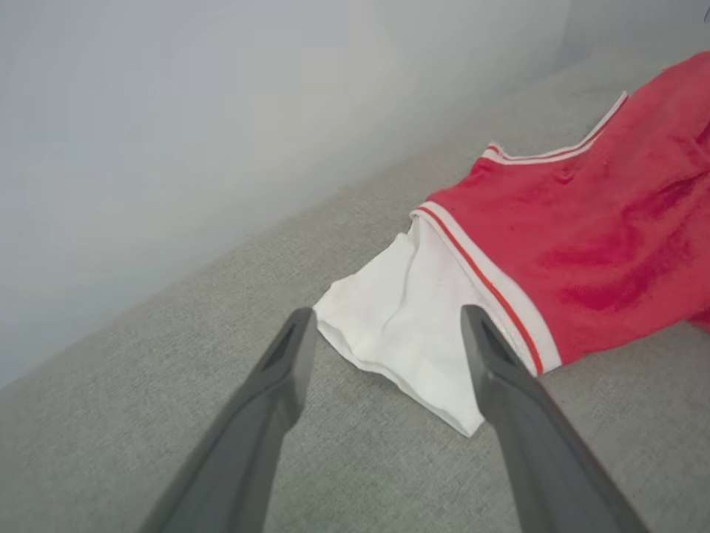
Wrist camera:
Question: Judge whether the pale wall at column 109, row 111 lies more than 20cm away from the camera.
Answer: Yes

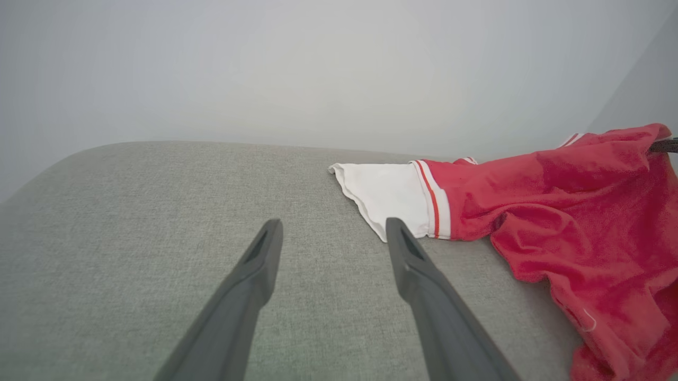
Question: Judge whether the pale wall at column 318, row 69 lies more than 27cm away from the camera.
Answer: Yes

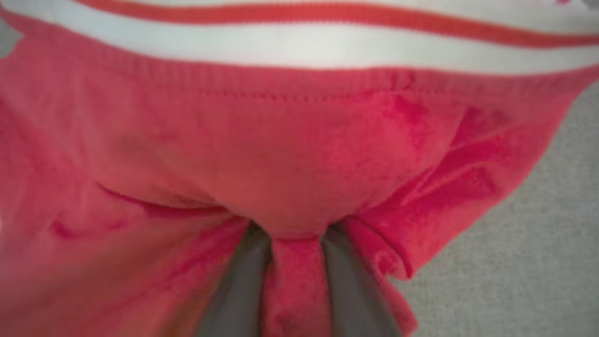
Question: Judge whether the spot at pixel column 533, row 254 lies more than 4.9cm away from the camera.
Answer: Yes

